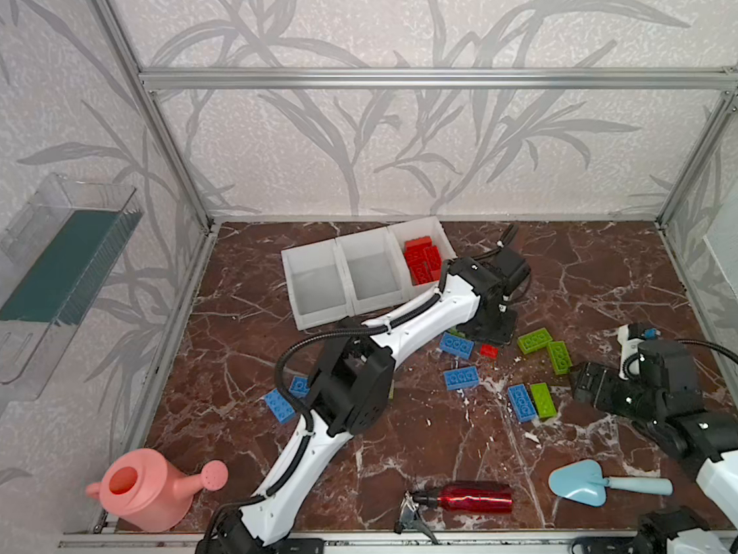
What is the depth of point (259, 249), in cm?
117.8
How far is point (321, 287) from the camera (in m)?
1.102
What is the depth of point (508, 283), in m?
0.775
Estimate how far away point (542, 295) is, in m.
1.086
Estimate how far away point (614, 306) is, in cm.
106.8
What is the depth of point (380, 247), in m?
1.134
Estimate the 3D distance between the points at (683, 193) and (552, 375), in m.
0.592
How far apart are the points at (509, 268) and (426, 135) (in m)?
0.452
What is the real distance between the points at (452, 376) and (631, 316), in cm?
42.7
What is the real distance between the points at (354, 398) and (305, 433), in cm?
9.5
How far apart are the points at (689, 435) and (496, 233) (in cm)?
71.2
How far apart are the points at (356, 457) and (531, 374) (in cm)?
37.1
